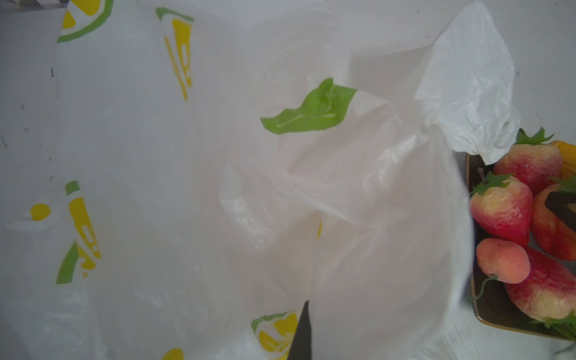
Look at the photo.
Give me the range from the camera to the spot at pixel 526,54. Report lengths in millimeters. 346 millimeters
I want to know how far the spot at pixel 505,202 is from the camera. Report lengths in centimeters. 20.5 centimeters
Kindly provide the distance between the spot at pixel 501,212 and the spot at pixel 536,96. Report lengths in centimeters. 26.2 centimeters
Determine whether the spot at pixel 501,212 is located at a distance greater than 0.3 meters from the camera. No
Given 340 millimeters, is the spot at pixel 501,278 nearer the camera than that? Yes
